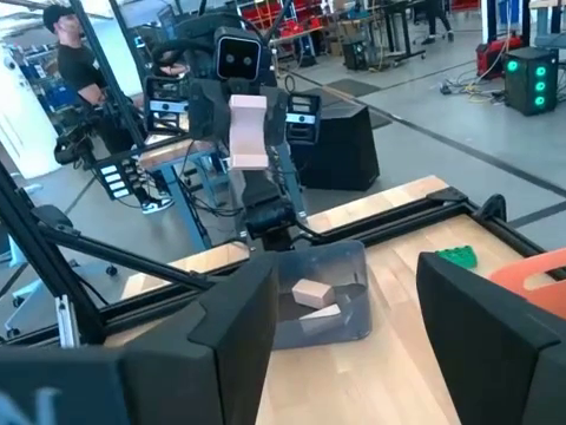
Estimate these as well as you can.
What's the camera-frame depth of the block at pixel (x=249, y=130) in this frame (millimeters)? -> roughly 394 mm
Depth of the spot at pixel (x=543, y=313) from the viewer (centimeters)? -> roughly 6.7 cm
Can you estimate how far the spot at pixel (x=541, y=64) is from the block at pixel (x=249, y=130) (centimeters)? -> roughly 351.6 cm
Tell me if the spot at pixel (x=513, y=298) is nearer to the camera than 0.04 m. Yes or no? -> no
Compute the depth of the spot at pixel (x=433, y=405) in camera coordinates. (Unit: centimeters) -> roughly 40.7 cm
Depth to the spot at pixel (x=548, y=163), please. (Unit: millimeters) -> roughly 2348 mm
